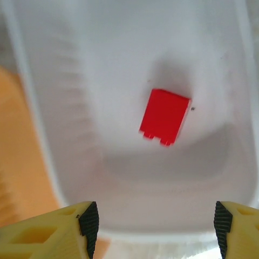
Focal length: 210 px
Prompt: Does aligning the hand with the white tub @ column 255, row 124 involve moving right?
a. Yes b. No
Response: a

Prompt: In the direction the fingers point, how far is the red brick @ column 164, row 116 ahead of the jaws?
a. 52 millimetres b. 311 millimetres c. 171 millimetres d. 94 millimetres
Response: d

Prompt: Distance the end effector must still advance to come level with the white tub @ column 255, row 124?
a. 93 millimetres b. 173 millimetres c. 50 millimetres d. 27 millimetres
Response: c

